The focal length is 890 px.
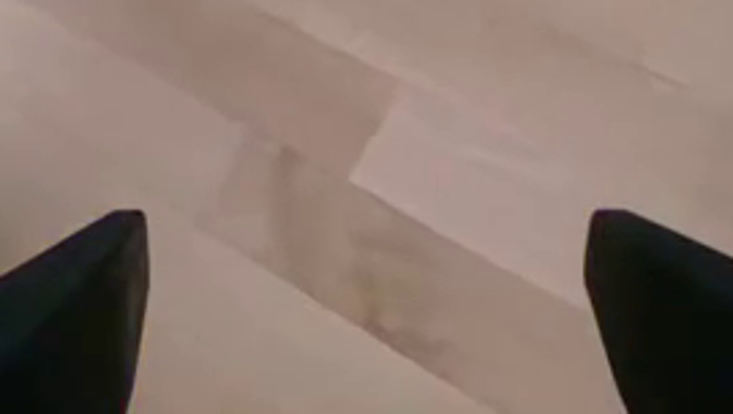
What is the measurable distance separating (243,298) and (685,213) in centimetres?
17.4

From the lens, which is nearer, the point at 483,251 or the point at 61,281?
the point at 61,281

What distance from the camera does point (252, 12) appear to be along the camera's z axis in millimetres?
387

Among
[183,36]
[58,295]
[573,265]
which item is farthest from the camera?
[183,36]

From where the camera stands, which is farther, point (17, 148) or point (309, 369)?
point (17, 148)

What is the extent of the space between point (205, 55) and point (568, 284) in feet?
0.595

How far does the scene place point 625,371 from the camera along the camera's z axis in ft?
0.337

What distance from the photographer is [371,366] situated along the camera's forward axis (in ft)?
1.160

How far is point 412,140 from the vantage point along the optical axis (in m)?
0.363

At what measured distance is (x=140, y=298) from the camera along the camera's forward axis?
104mm

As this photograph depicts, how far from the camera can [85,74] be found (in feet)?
1.316

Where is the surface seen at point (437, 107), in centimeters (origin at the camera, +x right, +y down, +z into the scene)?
(2.8, -4.1, 36.2)

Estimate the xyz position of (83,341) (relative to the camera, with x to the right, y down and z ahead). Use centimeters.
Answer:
(-2.7, 1.3, 8.3)

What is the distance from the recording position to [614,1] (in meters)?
0.353

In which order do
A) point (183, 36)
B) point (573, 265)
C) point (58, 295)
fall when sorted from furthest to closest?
1. point (183, 36)
2. point (573, 265)
3. point (58, 295)

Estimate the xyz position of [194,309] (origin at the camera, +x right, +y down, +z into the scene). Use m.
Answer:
(-0.072, 0.042, 0.372)

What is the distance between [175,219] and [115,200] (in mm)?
31

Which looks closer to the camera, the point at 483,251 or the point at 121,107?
the point at 483,251

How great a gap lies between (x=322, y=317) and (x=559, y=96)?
128mm

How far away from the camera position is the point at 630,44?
1.145 ft

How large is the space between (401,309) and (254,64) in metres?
0.123

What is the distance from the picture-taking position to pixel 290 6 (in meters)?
0.383

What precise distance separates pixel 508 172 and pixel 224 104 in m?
0.125
